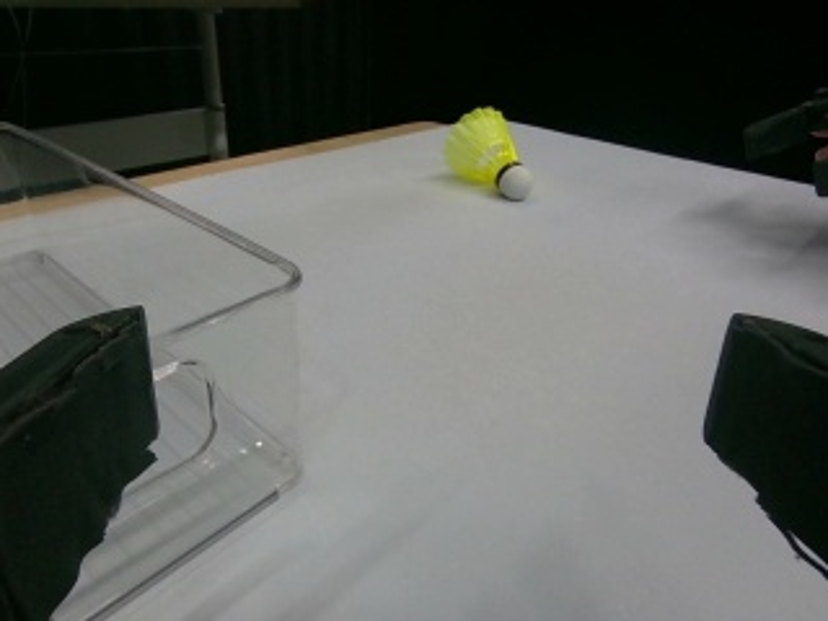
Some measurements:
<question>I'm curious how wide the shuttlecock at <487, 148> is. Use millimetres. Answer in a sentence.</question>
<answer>The shuttlecock at <487, 148> is approximately 57 millimetres in width.</answer>
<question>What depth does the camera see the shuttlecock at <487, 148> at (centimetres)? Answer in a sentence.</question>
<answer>The shuttlecock at <487, 148> is at a depth of 46.1 centimetres.</answer>
